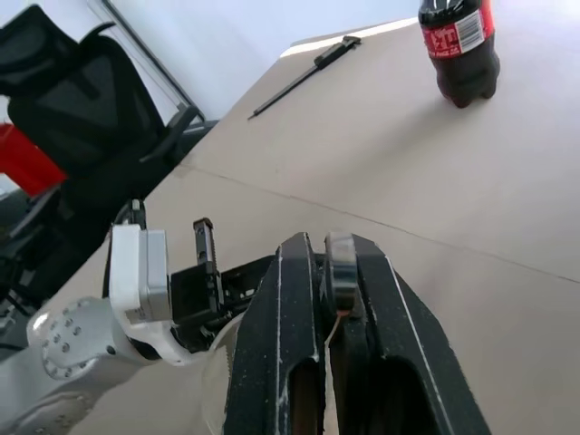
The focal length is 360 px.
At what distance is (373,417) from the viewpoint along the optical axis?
6.2 centimetres

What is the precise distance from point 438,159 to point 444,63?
9.6cm

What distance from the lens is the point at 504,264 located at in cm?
24.1

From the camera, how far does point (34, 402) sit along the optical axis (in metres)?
0.223

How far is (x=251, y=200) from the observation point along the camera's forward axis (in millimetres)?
462

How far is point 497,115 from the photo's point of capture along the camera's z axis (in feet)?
1.107

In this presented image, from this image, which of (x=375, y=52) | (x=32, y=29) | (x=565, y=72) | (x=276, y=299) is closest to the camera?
(x=276, y=299)

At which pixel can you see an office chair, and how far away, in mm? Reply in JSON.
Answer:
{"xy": [82, 101], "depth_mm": 1011}

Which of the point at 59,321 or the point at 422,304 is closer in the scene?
the point at 422,304

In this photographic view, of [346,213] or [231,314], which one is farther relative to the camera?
[346,213]

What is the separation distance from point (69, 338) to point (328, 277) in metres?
0.233

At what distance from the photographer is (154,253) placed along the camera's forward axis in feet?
0.646

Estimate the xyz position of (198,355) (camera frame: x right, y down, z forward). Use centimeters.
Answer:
(-5.9, 9.5, 24.1)

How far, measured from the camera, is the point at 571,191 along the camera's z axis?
0.251m

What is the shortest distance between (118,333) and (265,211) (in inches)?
9.19

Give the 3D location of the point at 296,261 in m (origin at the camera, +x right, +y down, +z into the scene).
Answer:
(0.002, 0.010, 0.077)

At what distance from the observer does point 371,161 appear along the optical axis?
37.9 centimetres

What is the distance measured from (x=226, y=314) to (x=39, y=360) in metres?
0.131
